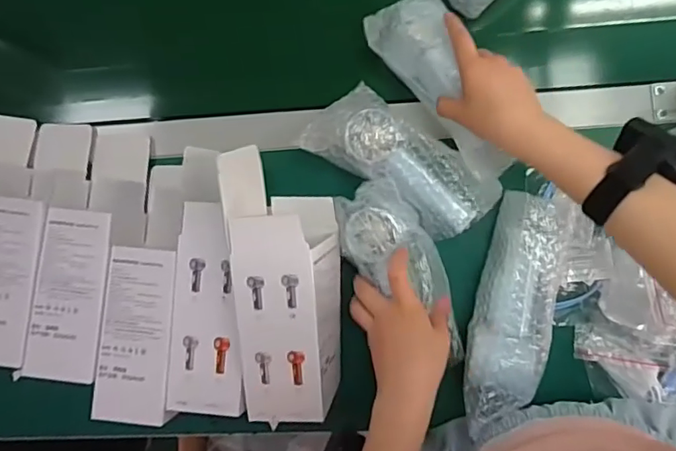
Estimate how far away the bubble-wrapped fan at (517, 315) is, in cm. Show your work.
Opposite edges: (523, 191), (480, 440)
Real size ~ 23.2 cm
Size in the image = sqrt((523 - 480)**2 + (440 - 191)**2) = 253 px
Focal length ~ 520 px
Depth = focal length * real size / size in the image = 520 * 23.2 / 253 = 47.7 cm
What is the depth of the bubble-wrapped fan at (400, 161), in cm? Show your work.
Opposite edges: (324, 109), (478, 220)
Real size ~ 19.0 cm
Size in the image = sqrt((478 - 324)**2 + (220 - 109)**2) = 190 px
Depth = focal length * real size / size in the image = 520 * 19.0 / 190 = 52.0 cm
